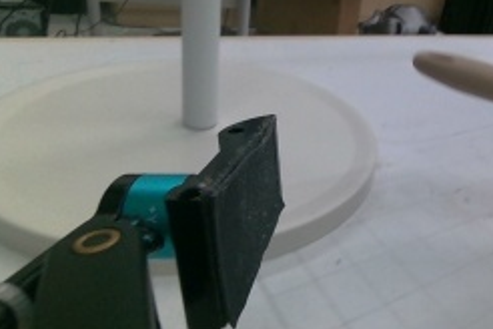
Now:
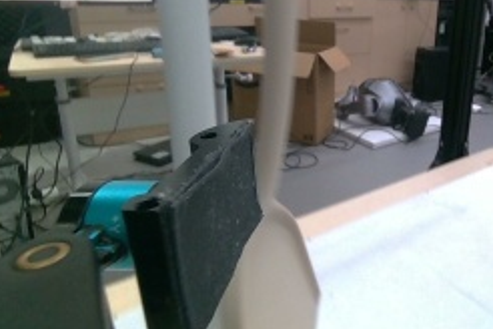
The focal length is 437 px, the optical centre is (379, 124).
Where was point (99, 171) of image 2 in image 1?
hidden
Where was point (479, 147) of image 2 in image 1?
out of view
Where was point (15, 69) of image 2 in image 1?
out of view
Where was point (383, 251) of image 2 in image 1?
[387, 58]
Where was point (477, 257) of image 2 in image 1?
hidden
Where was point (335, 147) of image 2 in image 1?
hidden
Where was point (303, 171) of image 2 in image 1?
hidden
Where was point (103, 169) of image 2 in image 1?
hidden
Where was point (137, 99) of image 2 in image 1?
out of view
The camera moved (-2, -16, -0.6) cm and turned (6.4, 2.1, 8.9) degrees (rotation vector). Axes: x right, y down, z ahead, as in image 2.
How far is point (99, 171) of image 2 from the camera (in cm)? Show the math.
Same point in image 1: hidden, so can't triangulate
Depth ≈ 200.6 cm
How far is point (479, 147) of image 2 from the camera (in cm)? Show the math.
Same point in image 1: out of view, so can't triangulate
Depth ≈ 254.8 cm
